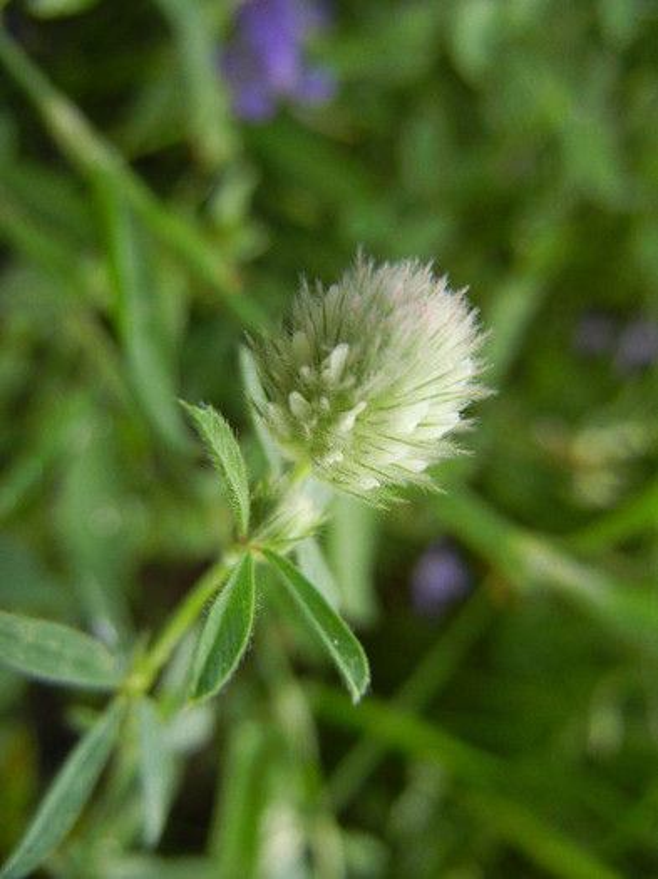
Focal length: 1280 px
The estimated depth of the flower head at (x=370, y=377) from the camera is 6.9 cm.
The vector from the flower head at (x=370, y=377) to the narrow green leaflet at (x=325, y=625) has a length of 1.5 cm.
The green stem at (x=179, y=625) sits 7.9 cm from the camera.
